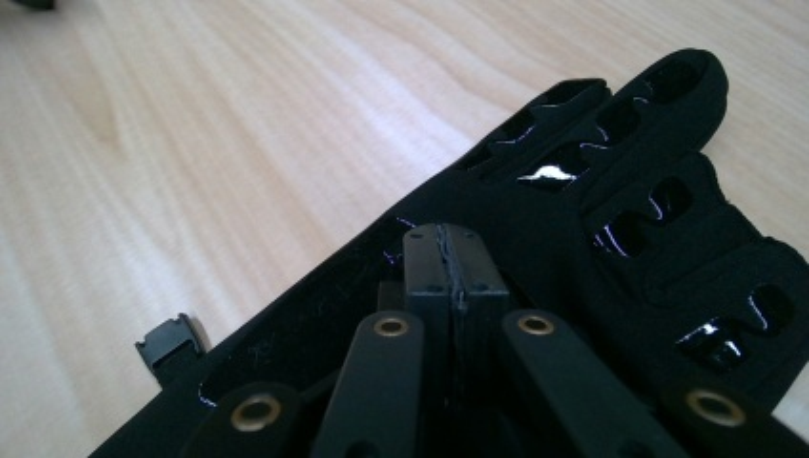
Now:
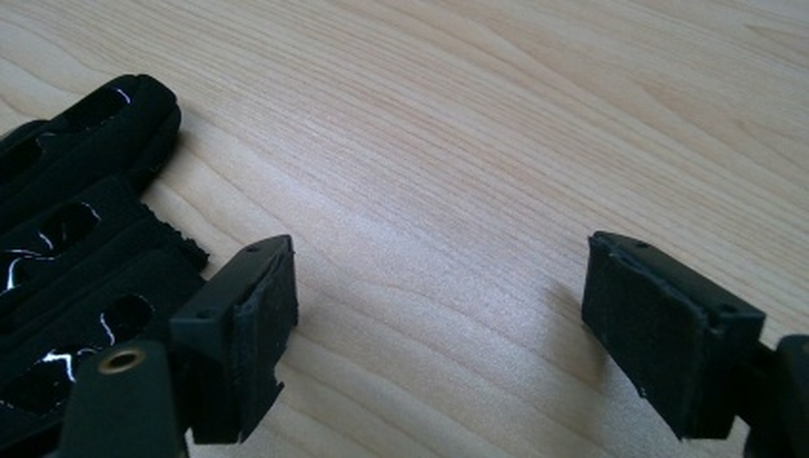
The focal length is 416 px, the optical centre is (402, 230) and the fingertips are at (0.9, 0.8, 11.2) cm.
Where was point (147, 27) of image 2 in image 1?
[572, 18]
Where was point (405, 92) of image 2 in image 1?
out of view
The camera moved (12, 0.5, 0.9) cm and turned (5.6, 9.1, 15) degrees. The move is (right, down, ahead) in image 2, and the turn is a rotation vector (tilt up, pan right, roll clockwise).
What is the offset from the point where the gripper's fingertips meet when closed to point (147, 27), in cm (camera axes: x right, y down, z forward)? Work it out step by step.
Same point in image 1: (572, 18)
Lens distortion: small
Corrected for the turn = (572, 18) rotated by (-5.6, -9.1, -15) degrees = (444, 49)
Disparity in x = 444 − 147 = 297 px
Pixels from centre = 444 − 402 = 42 px
Depth = (focal length × move right − pixels from centre × move ahead) / disparity = (416 × 12 − 42 × 0.9) / 297 = (4992 − 37.8) / 297 = 4954.2 / 297 = 16.7 cm
Right of the camera ≈ -10.4 cm
Down from the camera ≈ -8.2 cm
Offset = (right, down, depth) − fingertips = (-10.4, -8.2, 16.7) − (0.9, 0.8, 11.2) = (-11.3, -9.0, 5.5) cm
Between the fingers? no
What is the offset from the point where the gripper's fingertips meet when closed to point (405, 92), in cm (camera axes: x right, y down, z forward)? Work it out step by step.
Same point in image 1: out of view, so can't triangulate
Depth by eye ≈ 14.7 cm
Right of the camera = (x − centre x) × depth / focal length = (405 − 402) × 14.7 / 416 = 0.1 cm
Down from the camera = (y − centre y) × depth / focal length = (92 − 230) × 14.7 / 416 = -4.9 cm
Offset = (right, down, depth) − fingertips = (0.1, -4.9, 14.7) − (0.9, 0.8, 11.2) = (-0.8, -5.7, 3.5) cm
Between the fingers? no
